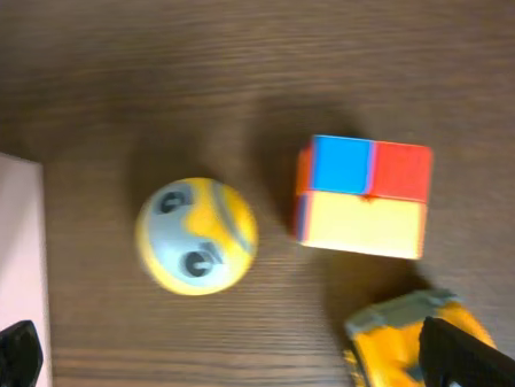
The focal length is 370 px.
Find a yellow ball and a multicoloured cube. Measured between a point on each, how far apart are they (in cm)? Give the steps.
Yellow ball: pixel (195, 224), depth ~ 16.3 cm
Multicoloured cube: pixel (361, 176), depth ~ 16.4 cm
Gap in the image plane ~ 7.6 cm
Depth gap = 16.4 - 16.3 = 0.1 cm
Straight-line distance = sqrt(gap in the image plane**2 + depth gap**2) = sqrt(7.6**2 + 0.1**2) = 7.6 cm
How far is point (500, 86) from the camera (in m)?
0.210
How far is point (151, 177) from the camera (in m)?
0.223
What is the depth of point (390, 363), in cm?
16.5
